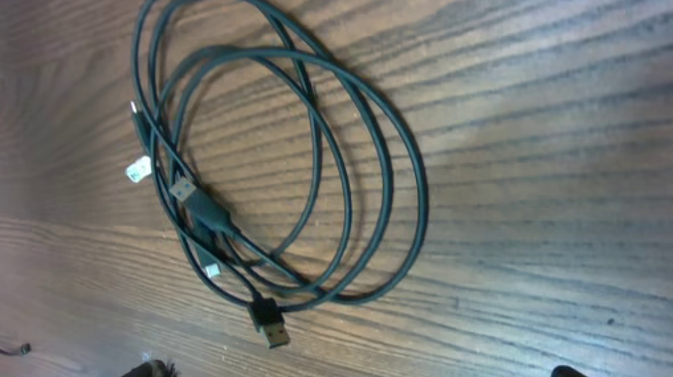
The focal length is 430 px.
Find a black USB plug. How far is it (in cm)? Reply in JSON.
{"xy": [266, 312], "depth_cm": 24.4}
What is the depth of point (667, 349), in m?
0.156
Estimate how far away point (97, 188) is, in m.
0.320
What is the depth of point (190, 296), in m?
0.303
